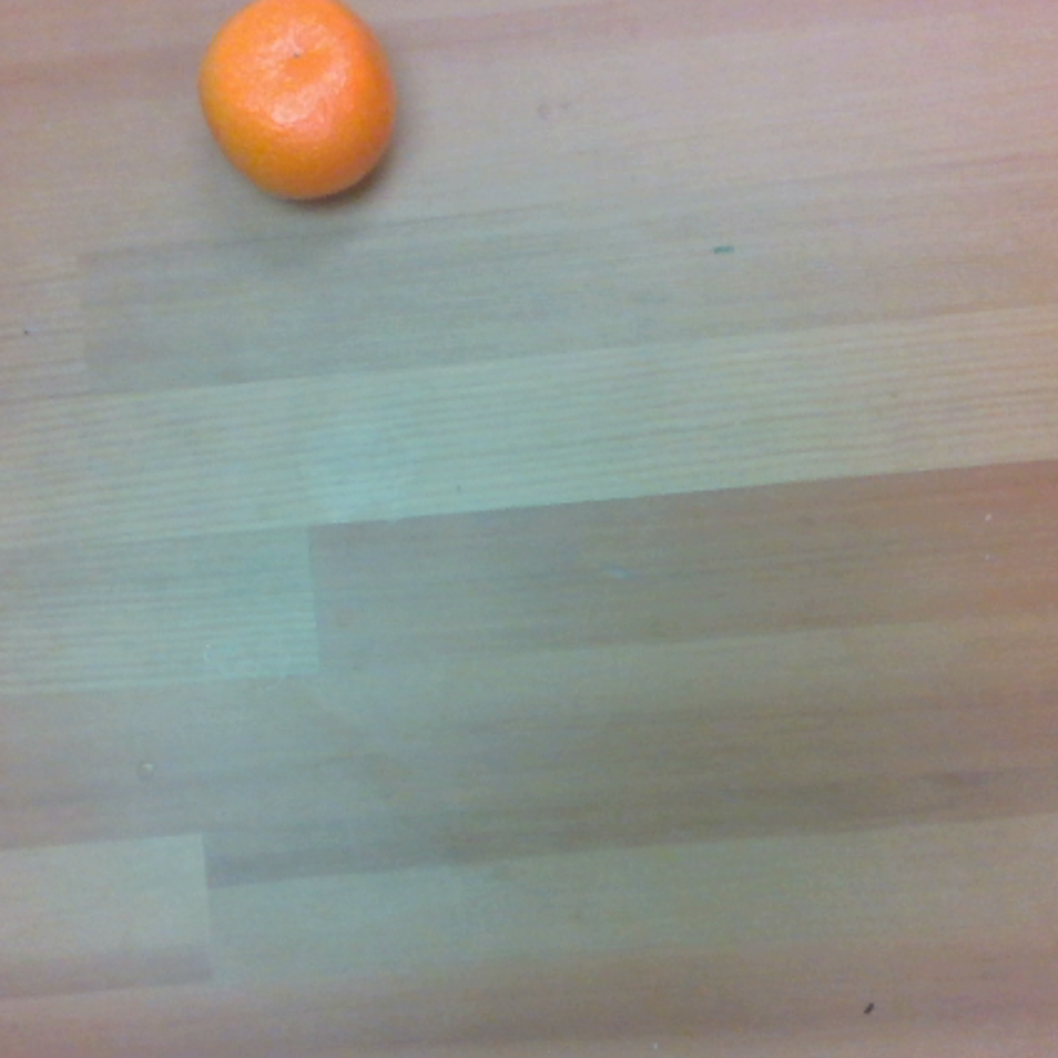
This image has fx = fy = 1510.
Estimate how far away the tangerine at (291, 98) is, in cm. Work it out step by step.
Physical size ≈ 5.3 cm
Endpoints: (200, 98), (397, 98)
Apparent size = 397 − 200 = 197 px
Distance = focal length × physical size ÷ apparent size = 1510 × 5.3 ÷ 197 = 40.6 cm
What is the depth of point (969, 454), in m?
0.430
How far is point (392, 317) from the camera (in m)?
0.435
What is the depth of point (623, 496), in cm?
43.1
